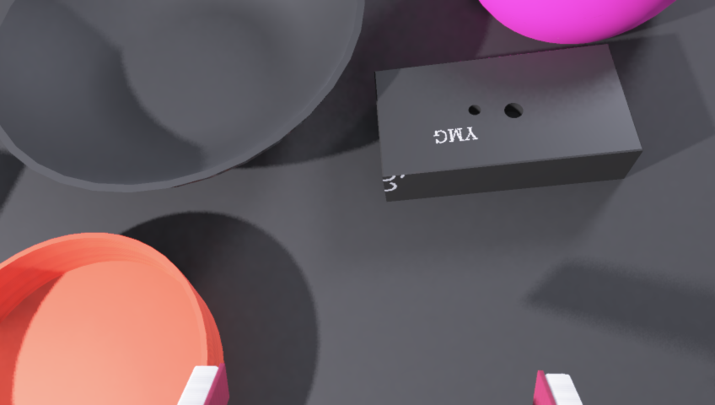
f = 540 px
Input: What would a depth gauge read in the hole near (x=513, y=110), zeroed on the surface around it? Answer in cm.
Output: 0.5 cm
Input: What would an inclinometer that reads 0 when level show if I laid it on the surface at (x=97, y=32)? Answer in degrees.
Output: 36 degrees
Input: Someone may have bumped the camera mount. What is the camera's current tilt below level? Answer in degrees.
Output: 63 degrees
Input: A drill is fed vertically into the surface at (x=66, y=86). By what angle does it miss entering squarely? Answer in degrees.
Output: 36 degrees
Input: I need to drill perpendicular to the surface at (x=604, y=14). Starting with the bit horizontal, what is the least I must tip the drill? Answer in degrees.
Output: 10 degrees
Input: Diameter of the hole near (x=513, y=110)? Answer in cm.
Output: 0.7 cm
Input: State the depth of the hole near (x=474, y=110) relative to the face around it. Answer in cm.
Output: 0.5 cm
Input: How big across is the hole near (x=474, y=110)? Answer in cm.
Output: 0.5 cm
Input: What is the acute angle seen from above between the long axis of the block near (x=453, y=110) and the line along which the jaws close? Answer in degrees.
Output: 4 degrees
